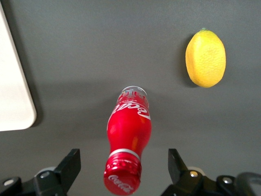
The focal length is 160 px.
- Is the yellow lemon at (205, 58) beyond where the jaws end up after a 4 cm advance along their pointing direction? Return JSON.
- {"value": true}
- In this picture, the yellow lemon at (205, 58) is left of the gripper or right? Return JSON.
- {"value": "right"}
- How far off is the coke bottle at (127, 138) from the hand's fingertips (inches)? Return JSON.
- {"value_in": 1.1}
